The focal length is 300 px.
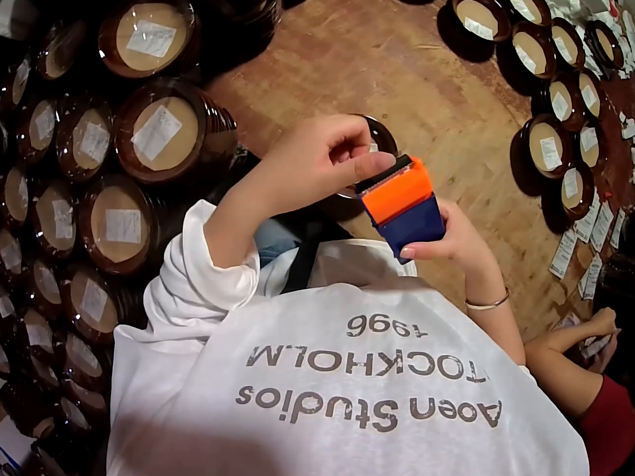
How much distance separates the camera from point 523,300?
25.01 inches

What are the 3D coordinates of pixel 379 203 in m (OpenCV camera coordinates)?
(0.050, -0.027, 0.237)

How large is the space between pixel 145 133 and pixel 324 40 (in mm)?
394

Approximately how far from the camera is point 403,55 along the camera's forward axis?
52.0 centimetres

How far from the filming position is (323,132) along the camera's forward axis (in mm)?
221

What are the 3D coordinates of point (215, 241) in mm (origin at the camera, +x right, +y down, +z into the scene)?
(-87, 3, 247)

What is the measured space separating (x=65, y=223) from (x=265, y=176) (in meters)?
0.431

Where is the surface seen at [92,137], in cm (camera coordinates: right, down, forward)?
(-35.7, -15.9, 35.9)

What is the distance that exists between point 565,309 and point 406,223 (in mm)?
814

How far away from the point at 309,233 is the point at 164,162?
28.5 cm

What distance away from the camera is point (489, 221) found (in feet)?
1.930

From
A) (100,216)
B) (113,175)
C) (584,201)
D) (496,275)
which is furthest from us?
(584,201)

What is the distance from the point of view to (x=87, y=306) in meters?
0.412

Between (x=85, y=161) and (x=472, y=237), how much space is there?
0.553m

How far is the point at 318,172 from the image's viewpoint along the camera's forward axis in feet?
0.721

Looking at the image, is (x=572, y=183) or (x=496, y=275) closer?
(x=496, y=275)

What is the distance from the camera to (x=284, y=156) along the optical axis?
0.749 ft

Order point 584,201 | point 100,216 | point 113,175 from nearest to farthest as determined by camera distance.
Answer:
point 113,175
point 100,216
point 584,201

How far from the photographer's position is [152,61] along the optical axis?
31.3 cm

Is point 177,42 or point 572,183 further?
point 572,183

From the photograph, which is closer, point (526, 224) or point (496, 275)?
point (496, 275)

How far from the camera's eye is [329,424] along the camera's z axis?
0.579 feet

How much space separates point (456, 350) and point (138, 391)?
0.267 m
